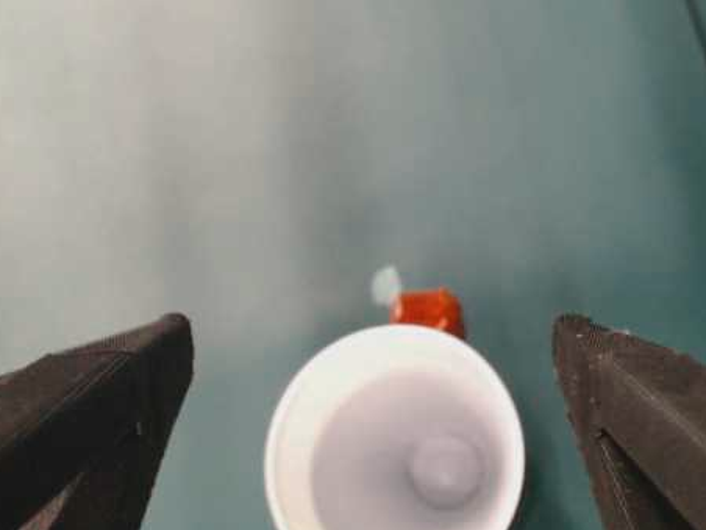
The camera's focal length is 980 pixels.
Question: What's the camera depth reading for the surface at (394,369)? [millimeters] Number only.
Answer: 320

Question: The surface at (203,324): less than 710 millimeters from camera?
Answer: yes

Question: Give the depth of the surface at (491,105) relative to the camera. [millimeters] Number only.
Answer: 425

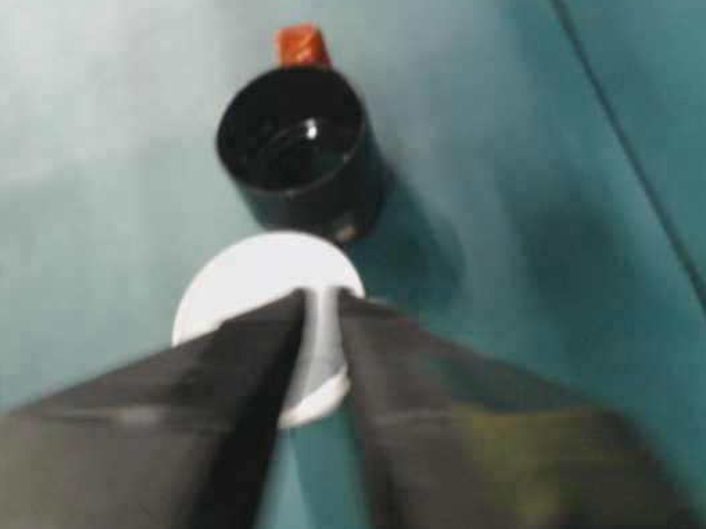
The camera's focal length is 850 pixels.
Question: What's the camera depth reading for the surface at (637,124)? [millimeters] Number only.
Answer: 423

Question: The surface at (329,470): less than 200 millimeters from camera?
Answer: no

Question: Give the depth of the surface at (142,255) relative to the camera. [millimeters] Number only.
Answer: 448

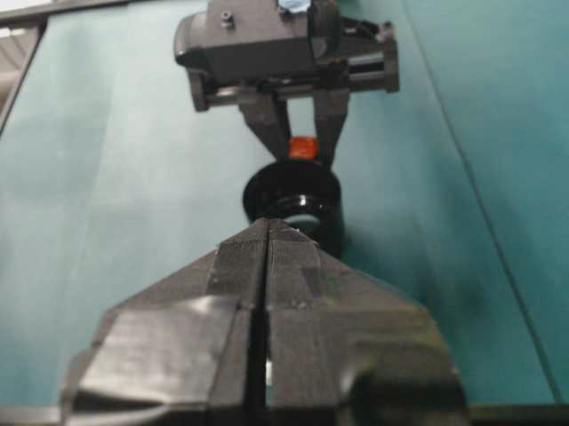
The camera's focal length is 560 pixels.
Question: What's the camera depth reading for the surface at (129,103)? [millimeters] Number only.
Answer: 597

Question: The surface at (135,223): less than 1200 millimeters from camera?
Answer: yes

Question: Give the depth of the surface at (125,225) relative to the camera. [millimeters] Number only.
Answer: 485

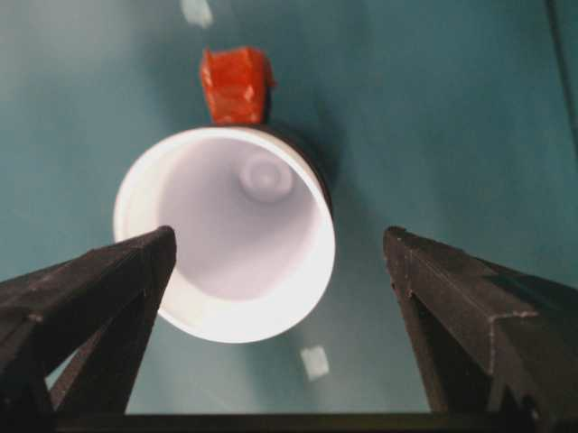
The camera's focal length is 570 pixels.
Question: What's the camera depth reading for the surface at (440,138)? [millimeters] Number only.
Answer: 276

Question: The surface at (345,244): less than 510 millimeters from camera?
Answer: yes

Question: Give the depth of the surface at (36,218) relative to the camera. [millimeters] Number only.
Answer: 297

